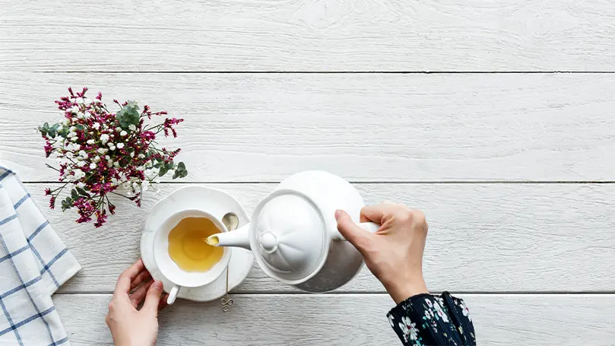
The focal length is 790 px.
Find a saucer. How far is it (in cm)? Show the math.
Pixel: (218, 211)
Opposite edges: (175, 190), (223, 295)
Apparent span = sqrt((223 - 175)**2 + (295 - 190)**2) = 115 px
Real span ~ 15.2 cm
Depth = focal length * real span / apparent span = 790 * 15.2 / 115 = 104.4 cm
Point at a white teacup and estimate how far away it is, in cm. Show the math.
Pixel: (171, 265)
Opposite edges: (181, 211), (188, 287)
Apparent span = sqrt((188 - 181)**2 + (287 - 211)**2) = 76 px
Real span ~ 9.8 cm
Depth = focal length * real span / apparent span = 790 * 9.8 / 76 = 101.9 cm
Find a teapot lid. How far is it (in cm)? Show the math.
Pixel: (289, 236)
Opposite edges: (280, 189), (298, 283)
Apparent span = sqrt((298 - 280)**2 + (283 - 189)**2) = 96 px
Real span ~ 10.2 cm
Depth = focal length * real span / apparent span = 790 * 10.2 / 96 = 83.9 cm
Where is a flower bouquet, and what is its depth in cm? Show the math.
Pixel: (107, 154)
Opposite edges: (48, 165), (179, 148)
Apparent span = sqrt((179 - 48)**2 + (165 - 148)**2) = 132 px
Real span ~ 16.1 cm
Depth = focal length * real span / apparent span = 790 * 16.1 / 132 = 96.4 cm
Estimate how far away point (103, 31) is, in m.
1.08
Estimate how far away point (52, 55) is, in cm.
108.2
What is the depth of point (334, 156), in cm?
107.5
